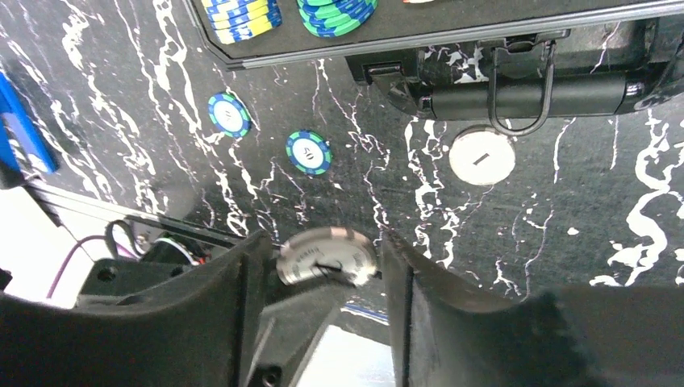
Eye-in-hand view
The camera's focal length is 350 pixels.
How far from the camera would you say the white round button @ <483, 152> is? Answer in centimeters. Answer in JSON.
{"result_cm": 22.1}
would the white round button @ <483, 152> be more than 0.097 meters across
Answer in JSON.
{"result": false}
